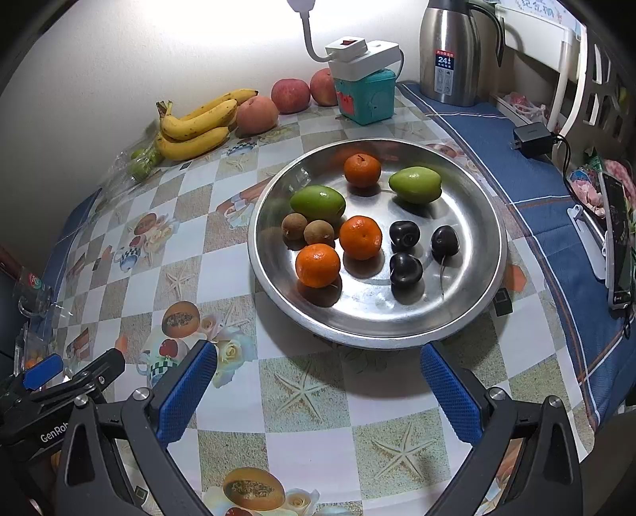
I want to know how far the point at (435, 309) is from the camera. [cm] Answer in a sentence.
The z-distance from the camera to the point at (435, 309) is 17.9 centimetres.
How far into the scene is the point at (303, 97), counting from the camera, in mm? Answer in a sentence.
The point at (303, 97) lies at roughly 361 millimetres from the camera.
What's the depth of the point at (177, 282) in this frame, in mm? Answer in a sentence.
The point at (177, 282) lies at roughly 244 millimetres from the camera.
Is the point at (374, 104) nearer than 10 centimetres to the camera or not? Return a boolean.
False
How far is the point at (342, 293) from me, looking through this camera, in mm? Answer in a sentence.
The z-distance from the camera to the point at (342, 293) is 204 millimetres.
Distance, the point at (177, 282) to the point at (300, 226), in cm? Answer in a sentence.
A straight line from the point at (177, 282) to the point at (300, 226) would be 15.3 centimetres long.
